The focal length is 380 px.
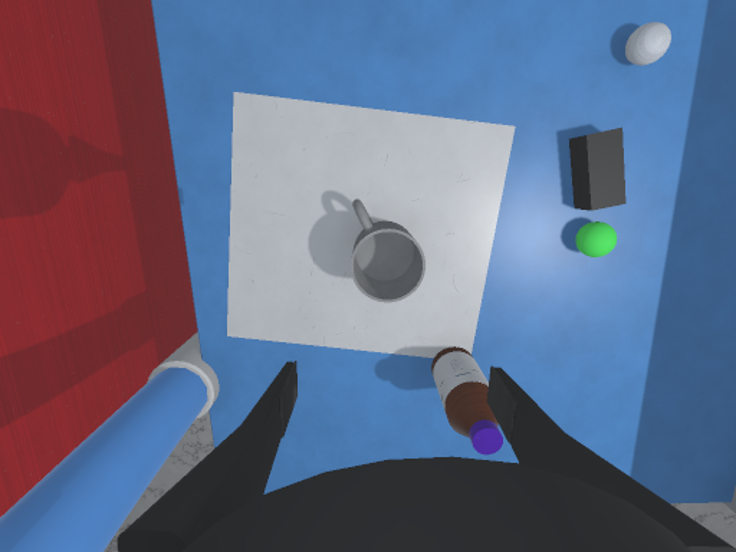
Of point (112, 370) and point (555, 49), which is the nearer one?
point (555, 49)

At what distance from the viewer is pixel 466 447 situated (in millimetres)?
551

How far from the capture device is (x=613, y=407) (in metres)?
0.535

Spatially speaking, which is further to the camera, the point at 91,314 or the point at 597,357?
the point at 91,314

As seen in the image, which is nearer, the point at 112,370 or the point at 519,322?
the point at 519,322

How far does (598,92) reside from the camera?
0.438m

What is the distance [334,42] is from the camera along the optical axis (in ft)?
1.396

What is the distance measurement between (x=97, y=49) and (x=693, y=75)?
0.939 m

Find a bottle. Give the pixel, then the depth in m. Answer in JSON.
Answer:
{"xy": [466, 398], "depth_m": 0.402}

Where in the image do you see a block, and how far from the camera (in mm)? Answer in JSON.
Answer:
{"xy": [598, 170], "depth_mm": 422}

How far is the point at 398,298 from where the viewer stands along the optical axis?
0.406 metres

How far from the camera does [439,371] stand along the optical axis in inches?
18.85

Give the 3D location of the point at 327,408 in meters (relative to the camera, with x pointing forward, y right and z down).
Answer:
(0.536, -0.058, 0.188)

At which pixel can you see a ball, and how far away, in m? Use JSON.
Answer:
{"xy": [595, 239], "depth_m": 0.438}

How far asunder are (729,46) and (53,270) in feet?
3.125

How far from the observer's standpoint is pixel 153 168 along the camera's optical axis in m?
0.882

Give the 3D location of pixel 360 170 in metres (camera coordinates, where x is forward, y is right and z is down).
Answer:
(0.457, -0.010, -0.128)

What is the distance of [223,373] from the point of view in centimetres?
52.3

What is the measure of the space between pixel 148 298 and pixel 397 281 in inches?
25.73

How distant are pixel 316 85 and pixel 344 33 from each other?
0.062 meters

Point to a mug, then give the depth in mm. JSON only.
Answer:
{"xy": [385, 259], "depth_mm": 479}
